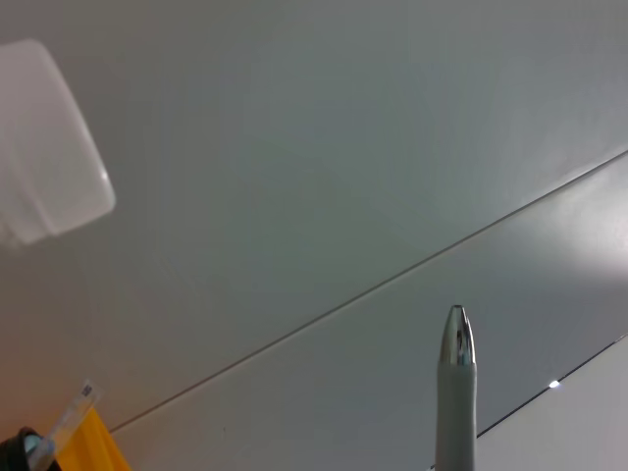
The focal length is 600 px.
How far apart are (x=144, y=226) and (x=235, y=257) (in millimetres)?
87

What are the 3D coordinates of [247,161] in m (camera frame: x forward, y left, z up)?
(0.462, 0.046, 0.059)

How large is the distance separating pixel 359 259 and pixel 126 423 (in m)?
0.260

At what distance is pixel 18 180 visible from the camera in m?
0.093

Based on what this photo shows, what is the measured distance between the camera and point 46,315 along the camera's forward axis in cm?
43.9

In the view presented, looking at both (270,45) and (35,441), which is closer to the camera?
(35,441)

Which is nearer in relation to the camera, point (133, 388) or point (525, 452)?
point (133, 388)

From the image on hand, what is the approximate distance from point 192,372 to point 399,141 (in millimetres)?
279

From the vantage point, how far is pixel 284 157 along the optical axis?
0.477m

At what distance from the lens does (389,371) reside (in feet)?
2.307

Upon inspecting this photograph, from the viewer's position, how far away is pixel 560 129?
0.644 metres

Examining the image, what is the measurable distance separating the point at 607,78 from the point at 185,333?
0.511 metres

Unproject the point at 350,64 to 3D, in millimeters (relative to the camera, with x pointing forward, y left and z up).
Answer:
(468, -34, 135)

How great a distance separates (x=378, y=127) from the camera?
51.2 cm

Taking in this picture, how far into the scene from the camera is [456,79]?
0.533 metres

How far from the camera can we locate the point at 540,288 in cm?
79.0

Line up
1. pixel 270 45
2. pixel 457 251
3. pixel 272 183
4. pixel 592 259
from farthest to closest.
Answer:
1. pixel 592 259
2. pixel 457 251
3. pixel 272 183
4. pixel 270 45

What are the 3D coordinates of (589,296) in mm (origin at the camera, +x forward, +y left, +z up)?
(874, -409, -86)

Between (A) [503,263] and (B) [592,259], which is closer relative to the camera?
(A) [503,263]

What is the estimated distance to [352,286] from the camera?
1.952ft

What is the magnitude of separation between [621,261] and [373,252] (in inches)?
18.99

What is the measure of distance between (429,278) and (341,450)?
0.248 metres

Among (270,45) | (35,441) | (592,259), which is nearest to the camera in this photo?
(35,441)
